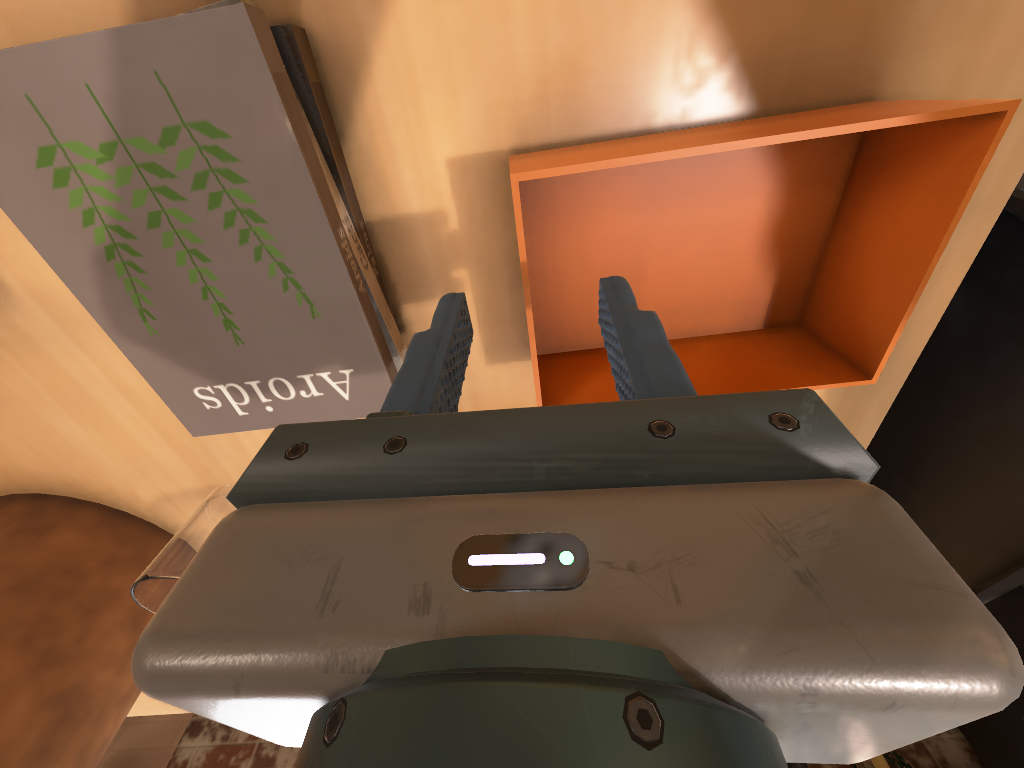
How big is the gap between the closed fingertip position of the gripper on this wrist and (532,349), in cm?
4.4

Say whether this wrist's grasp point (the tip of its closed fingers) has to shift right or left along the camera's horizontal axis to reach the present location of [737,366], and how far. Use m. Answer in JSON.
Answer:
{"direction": "right", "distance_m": 0.132}

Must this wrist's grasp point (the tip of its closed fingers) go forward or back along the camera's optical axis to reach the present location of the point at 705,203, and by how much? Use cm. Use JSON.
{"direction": "forward", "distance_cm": 6.4}

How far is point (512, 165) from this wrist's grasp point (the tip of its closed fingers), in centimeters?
6.9

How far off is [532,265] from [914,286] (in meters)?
0.19

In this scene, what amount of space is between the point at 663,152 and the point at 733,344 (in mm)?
156

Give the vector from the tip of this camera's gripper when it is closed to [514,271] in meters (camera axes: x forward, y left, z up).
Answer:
(0.089, 0.007, 0.040)

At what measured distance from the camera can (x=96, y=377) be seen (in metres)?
0.29

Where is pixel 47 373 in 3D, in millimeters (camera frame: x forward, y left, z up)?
(290, 348, 8)

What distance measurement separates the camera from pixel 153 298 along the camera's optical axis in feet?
0.69

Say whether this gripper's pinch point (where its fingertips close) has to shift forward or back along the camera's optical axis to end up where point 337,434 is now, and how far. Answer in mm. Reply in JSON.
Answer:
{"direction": "back", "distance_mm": 80}

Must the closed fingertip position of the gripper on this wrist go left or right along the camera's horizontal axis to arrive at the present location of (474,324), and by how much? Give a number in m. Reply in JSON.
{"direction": "left", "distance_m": 0.035}

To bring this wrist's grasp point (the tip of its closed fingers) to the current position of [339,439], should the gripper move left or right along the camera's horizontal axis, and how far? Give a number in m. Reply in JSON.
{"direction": "left", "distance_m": 0.044}

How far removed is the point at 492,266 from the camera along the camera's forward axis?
0.811 ft

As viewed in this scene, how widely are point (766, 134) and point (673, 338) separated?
14.1 cm

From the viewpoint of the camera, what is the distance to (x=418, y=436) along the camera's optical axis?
0.08 m

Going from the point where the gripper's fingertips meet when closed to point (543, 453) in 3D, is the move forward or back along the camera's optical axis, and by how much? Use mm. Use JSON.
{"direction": "back", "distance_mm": 91}

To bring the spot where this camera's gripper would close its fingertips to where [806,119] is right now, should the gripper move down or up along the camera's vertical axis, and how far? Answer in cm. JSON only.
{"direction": "up", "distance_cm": 8.7}

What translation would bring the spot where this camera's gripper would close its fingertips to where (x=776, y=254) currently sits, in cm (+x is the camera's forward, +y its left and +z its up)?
(8.1, -15.6, 4.9)

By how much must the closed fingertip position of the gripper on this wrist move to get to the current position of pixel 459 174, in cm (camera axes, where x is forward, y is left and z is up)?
(5.6, 3.8, 8.5)
